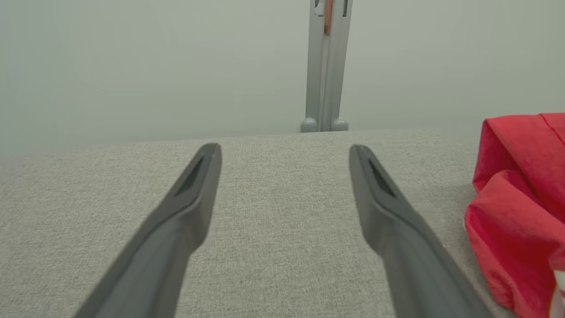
distance from camera to point (1, 66): 22.7 inches.
distance from camera to point (516, 38): 26.5 inches.
distance from camera to point (166, 268): 2.7 inches.
distance from camera to point (298, 0): 23.3 inches.
distance from camera to point (312, 174): 12.8 inches.
